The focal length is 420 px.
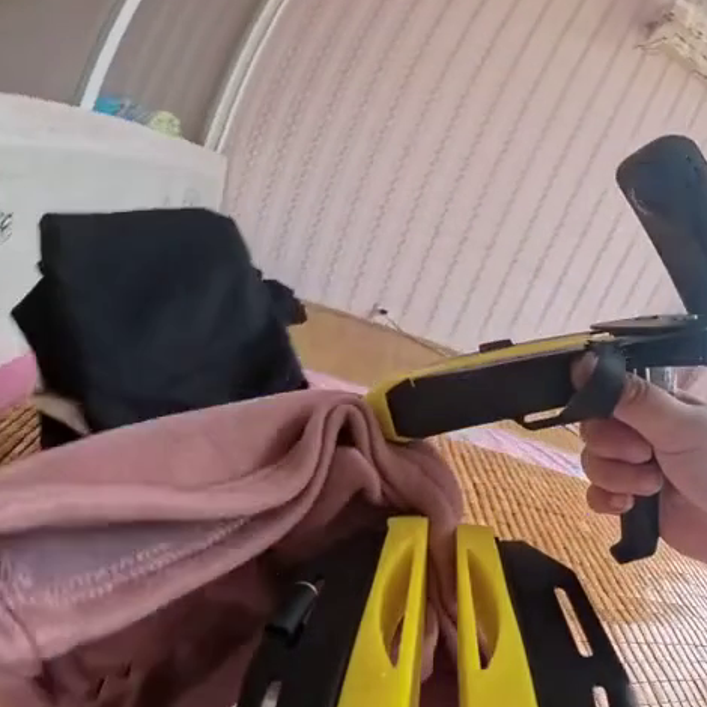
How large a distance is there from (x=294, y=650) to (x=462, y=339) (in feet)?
6.607

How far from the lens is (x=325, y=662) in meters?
0.064

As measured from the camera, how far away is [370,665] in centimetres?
6.2

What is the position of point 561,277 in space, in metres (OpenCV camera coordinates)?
(0.936, -0.409, 1.880)

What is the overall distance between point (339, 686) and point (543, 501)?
895 millimetres

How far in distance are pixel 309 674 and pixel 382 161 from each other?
6.255 ft

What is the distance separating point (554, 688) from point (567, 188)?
206.1 cm

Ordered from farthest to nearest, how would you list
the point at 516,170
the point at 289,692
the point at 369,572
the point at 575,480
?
the point at 516,170 > the point at 575,480 > the point at 369,572 > the point at 289,692

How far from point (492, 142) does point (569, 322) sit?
3.023ft

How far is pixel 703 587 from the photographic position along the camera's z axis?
65.1cm

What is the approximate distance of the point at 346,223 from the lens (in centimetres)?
185.2

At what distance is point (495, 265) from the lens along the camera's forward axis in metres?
1.883

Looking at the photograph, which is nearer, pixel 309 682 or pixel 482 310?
pixel 309 682

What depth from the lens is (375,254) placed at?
1892 millimetres

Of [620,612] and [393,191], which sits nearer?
[620,612]

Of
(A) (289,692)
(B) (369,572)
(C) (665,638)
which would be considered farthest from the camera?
(C) (665,638)

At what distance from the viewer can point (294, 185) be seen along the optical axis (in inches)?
71.25

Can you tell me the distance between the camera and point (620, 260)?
182.9 cm

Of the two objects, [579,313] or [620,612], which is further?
[579,313]

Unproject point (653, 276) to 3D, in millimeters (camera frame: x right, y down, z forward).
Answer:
(1442, -509, 1843)

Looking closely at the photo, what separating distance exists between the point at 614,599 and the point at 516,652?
723mm

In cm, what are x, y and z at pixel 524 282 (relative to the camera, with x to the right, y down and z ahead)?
(75.8, -36.5, 190.4)

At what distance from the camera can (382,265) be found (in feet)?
6.246
